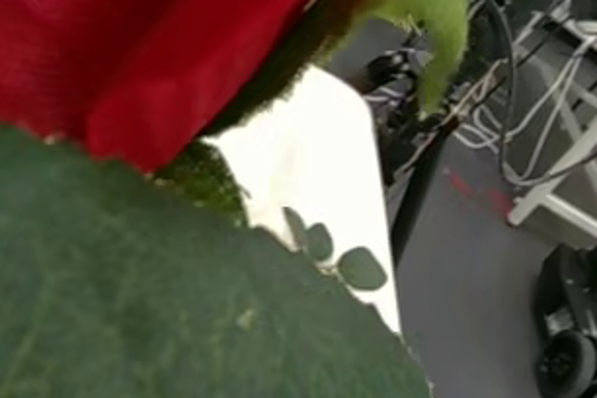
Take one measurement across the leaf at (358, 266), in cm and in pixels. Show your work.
True size ≈ 4.5 cm
Endpoints: (347, 251), (374, 289)
Size in the image = √((374 − 347)² + (289 − 251)²) = 47 px
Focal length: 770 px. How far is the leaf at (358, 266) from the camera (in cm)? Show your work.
Depth = focal length × true size ÷ size in the image = 770 × 4.5 ÷ 47 = 73.7 cm
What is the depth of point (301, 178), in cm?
81.3
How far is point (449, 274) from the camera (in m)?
2.357
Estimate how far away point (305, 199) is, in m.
0.785
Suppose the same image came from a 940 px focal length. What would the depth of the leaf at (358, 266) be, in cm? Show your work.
Depth = focal length × true size ÷ size in the image = 940 × 4.5 ÷ 47 = 90.0 cm
